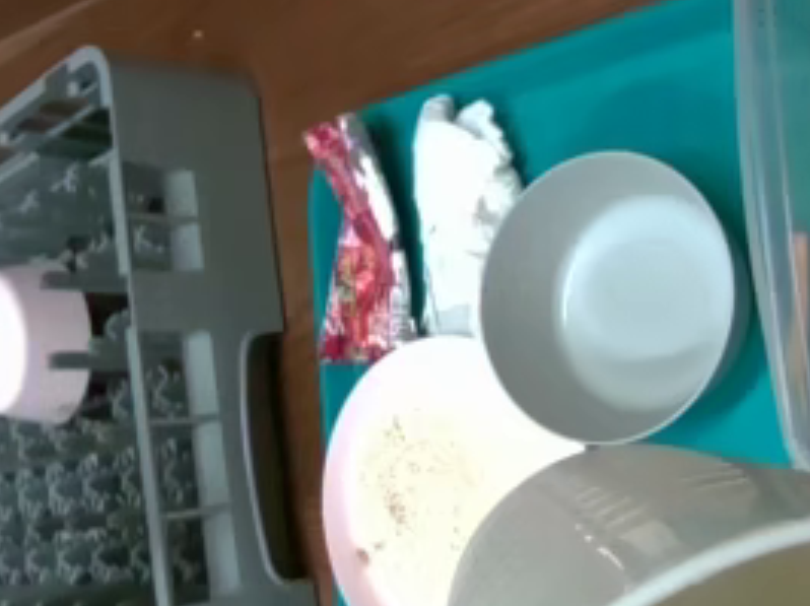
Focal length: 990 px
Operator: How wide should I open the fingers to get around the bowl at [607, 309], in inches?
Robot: Looks like 4 in.
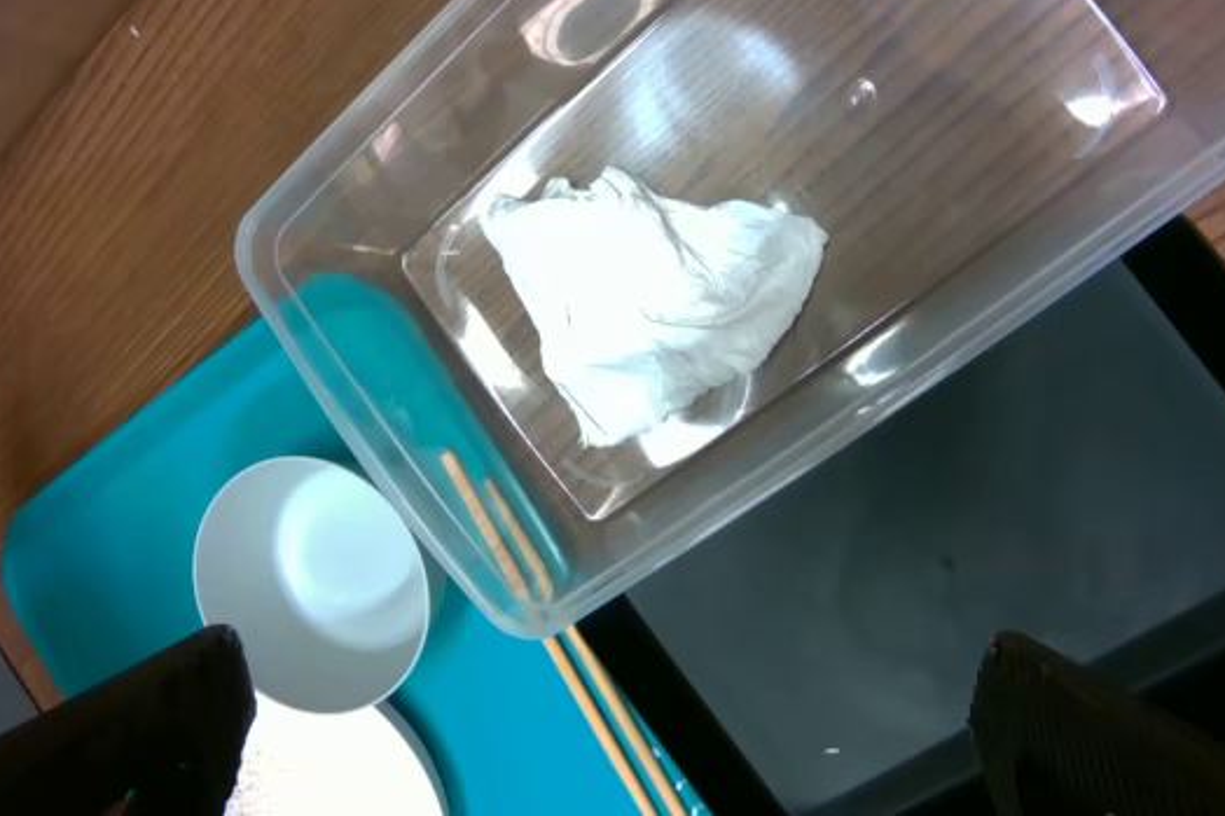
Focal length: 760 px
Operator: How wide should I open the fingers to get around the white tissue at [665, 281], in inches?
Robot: Looks like 5 in.
